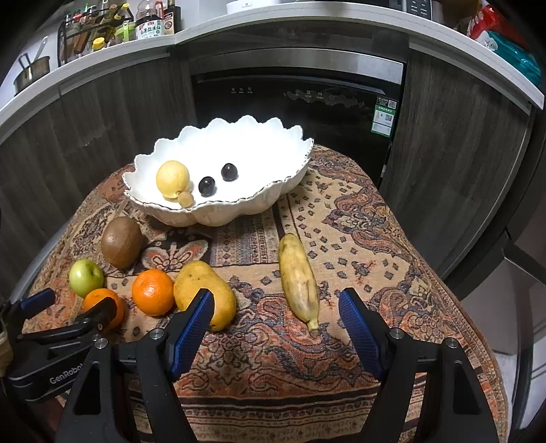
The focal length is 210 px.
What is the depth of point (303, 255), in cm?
19.8
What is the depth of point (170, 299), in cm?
16.7
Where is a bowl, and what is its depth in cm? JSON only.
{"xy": [273, 199], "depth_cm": 22.4}
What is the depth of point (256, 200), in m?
0.21
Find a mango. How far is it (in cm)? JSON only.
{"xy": [197, 277], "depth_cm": 17.3}
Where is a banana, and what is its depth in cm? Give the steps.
Position in the image: (298, 281)
Endpoints: (283, 290), (316, 280)
Span in pixels = √((316 − 283)² + (290 − 280)²) = 34 px
Physical span ≈ 3.0 cm
Distance = focal length × physical span / span in pixels = 210 × 3.0 / 34 = 18.5 cm
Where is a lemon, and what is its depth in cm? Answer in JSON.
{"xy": [172, 178], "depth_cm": 26.4}
